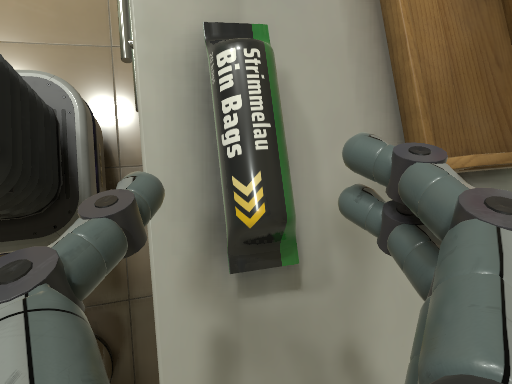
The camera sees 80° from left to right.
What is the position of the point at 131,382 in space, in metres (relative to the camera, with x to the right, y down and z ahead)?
(-0.403, 0.616, 0.992)

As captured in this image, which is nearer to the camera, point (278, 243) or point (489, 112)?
point (278, 243)

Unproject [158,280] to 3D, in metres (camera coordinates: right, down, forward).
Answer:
(-0.070, 0.064, 0.221)

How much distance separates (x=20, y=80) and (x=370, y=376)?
2.578 ft

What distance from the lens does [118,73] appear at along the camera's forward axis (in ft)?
3.67

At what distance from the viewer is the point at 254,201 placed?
19.6cm

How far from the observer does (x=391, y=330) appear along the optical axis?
264mm

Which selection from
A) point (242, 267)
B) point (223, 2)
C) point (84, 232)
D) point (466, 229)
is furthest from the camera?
point (223, 2)

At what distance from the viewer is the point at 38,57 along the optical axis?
1056mm

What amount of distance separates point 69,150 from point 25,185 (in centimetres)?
22.2

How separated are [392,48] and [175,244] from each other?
0.27 meters

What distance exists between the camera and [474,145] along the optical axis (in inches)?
12.10

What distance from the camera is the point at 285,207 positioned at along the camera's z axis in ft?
0.66

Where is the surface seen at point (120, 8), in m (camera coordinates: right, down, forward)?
(-0.151, -0.205, 0.342)

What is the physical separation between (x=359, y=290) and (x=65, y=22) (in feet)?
4.36

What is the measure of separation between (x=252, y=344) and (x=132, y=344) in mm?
958

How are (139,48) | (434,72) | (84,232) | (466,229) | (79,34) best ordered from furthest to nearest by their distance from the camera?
(79,34) > (434,72) > (139,48) > (84,232) > (466,229)

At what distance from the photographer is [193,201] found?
0.774ft

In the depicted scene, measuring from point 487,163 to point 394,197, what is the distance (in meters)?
0.23

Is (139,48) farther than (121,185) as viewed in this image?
Yes

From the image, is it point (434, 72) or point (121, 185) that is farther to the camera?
point (434, 72)

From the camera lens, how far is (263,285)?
241 millimetres

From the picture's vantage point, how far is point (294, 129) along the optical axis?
0.877 ft
